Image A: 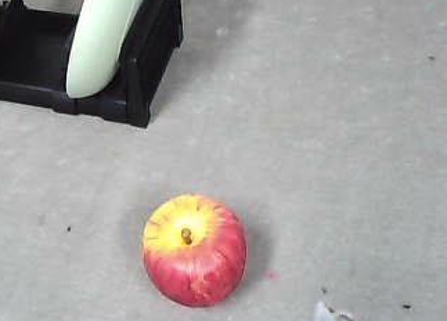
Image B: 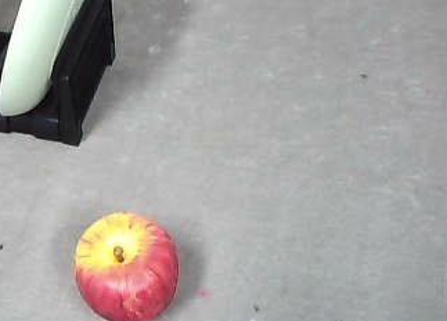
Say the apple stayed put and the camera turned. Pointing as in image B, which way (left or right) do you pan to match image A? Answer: left
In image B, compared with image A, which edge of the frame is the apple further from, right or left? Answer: right
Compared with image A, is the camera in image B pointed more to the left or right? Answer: right
